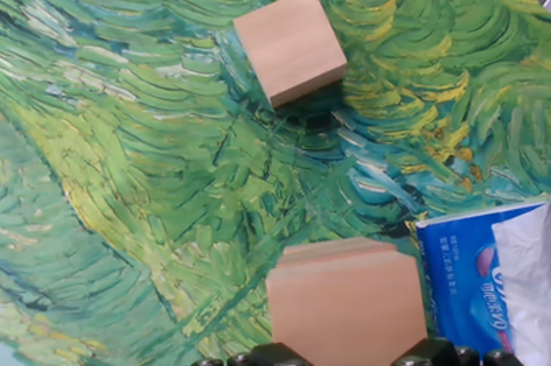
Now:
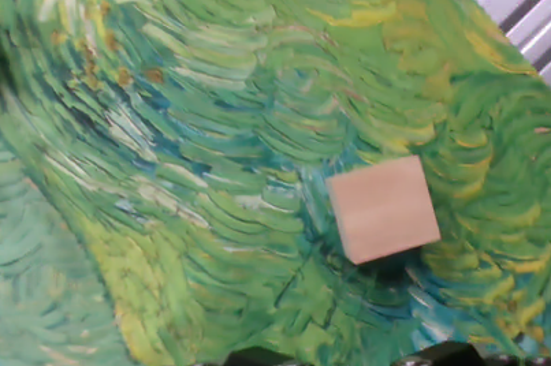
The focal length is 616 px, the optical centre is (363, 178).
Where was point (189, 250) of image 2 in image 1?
[122, 123]
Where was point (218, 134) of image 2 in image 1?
[129, 12]
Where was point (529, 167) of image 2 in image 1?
[434, 1]
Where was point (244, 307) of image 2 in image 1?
[183, 169]
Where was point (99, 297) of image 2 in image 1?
[45, 177]
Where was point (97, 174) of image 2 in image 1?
[23, 64]
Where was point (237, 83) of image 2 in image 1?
out of view
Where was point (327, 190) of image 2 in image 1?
[244, 50]
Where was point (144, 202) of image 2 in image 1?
[71, 85]
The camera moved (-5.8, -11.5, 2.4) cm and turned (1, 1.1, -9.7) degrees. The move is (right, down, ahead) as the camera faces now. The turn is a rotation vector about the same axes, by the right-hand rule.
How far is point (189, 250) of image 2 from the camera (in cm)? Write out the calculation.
In image 1: (122, 123)
Lens distortion: small
Corrected for the turn = (122, 123) rotated by (-1, -1.1, 9.7) degrees = (121, 92)
Shift in y = 92 - 250 = -158 px
Pixels from centre = 92 - 178 = -86 px
Depth = (focal length * move down - pixels from centre * move ahead) / shift = (616 * (-11.5) - (-86) * 2.4) / (-158) = (-7084 - (-206.4)) / (-158) = -6877.6 / (-158) = 43.5 cm
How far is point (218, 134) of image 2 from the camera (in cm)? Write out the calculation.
In image 1: (129, 12)
Lens distortion: small
Corrected for the turn = (129, 12) rotated by (-1, -1.1, 9.7) degrees = (147, -16)
Shift in y = -16 - 134 = -150 px
Pixels from centre = -16 - 178 = -194 px
Depth = (focal length * move down - pixels from centre * move ahead) / shift = (616 * (-11.5) - (-194) * 2.4) / (-150) = (-7084 - (-465.6)) / (-150) = -6618.4 / (-150) = 44.1 cm
